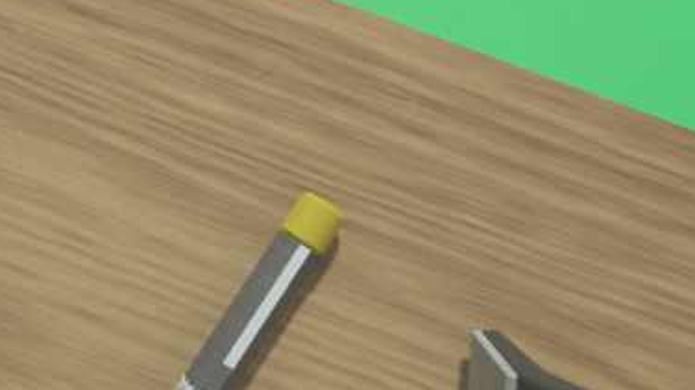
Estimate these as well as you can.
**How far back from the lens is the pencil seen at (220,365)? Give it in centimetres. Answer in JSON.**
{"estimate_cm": 14.1}

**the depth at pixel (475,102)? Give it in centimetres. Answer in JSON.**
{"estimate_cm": 15.9}

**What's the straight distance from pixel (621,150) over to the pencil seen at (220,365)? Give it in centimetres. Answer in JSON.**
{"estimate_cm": 9.8}

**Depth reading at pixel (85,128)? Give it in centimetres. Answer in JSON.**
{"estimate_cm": 15.2}

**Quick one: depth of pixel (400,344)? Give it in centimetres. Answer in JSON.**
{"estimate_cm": 15.4}

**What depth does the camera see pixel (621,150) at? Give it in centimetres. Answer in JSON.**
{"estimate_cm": 16.1}

